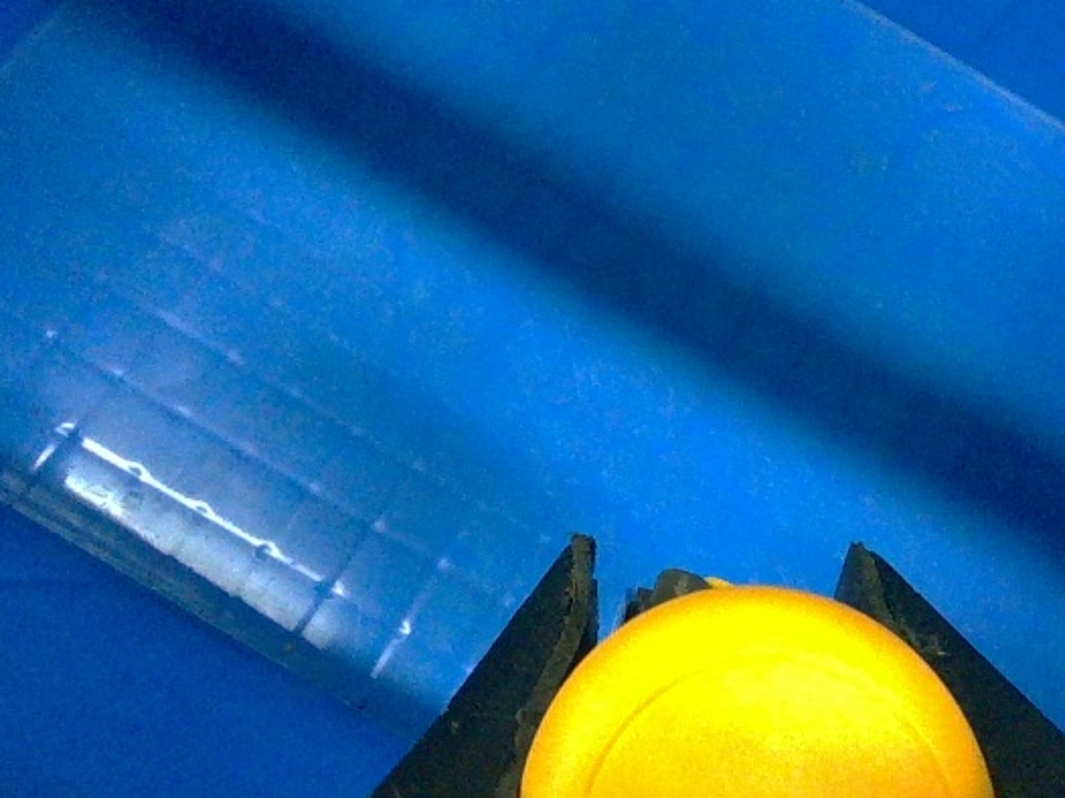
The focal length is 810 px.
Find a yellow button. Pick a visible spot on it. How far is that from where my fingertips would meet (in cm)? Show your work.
Where the fingertips would meet: at (717, 573), depth ≈ 10.1 cm
Yellow button: at (748, 720), depth ≈ 6.3 cm
Ahead = object depth - fingertip depth = 6.3 - 10.1 = -3.8 cm
Right of the fingertips ≈ -0.1 cm
Down from the fingertips ≈ 0.3 cm
Straight-line distance = √(ahead² + right² + down²) = √((-3.8)² + (-0.1)² + 0.3²) = 3.8 cm
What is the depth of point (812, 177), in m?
0.296
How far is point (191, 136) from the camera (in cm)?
26.4
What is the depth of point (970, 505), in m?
0.275
